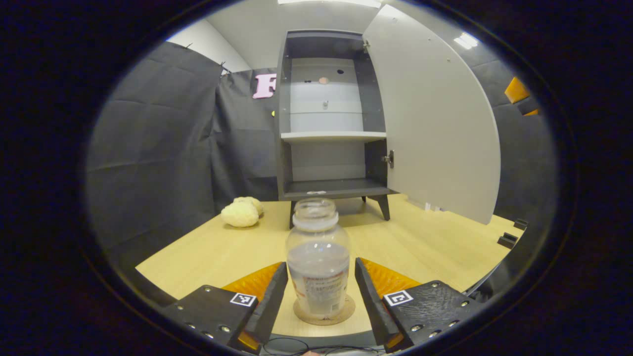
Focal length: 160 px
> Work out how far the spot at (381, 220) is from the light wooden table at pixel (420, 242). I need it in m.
roughly 0.202 m
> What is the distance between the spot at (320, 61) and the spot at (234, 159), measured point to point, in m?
roughly 0.969 m
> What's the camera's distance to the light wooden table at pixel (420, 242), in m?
roughly 0.342 m
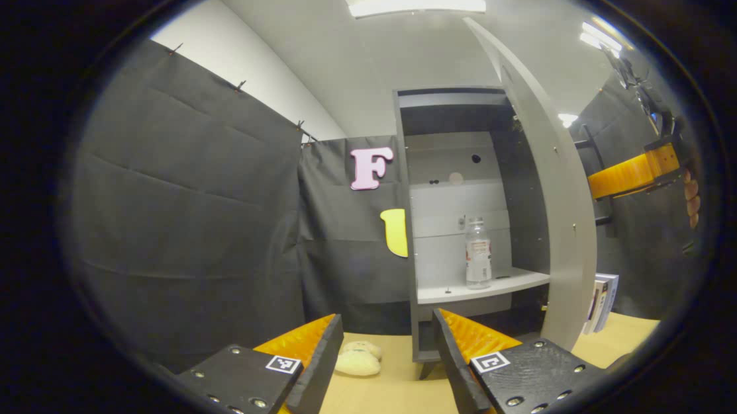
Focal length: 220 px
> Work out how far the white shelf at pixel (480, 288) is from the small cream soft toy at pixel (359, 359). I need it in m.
roughly 0.469 m
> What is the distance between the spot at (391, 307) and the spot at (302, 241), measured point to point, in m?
roughly 0.672 m
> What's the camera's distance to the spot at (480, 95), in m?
roughly 0.512 m
